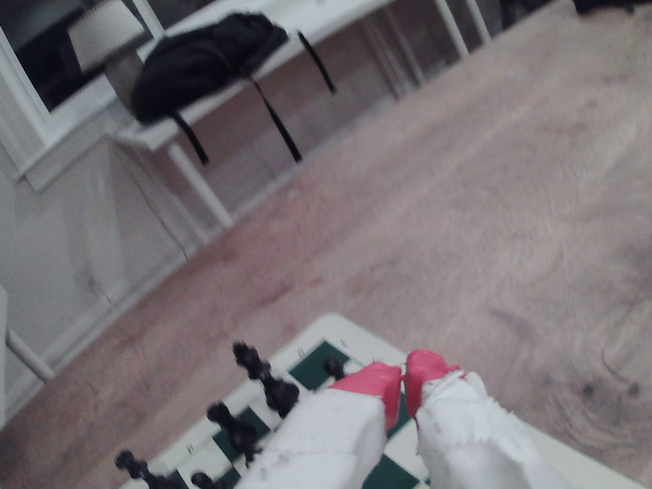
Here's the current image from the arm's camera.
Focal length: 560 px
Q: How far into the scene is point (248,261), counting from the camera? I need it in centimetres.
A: 48.0 cm
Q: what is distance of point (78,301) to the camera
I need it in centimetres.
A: 194.6 cm
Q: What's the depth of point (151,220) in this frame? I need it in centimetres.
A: 203.9 cm
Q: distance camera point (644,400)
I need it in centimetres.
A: 22.9 cm
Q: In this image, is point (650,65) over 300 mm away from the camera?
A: yes
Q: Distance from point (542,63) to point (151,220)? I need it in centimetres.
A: 175.6 cm
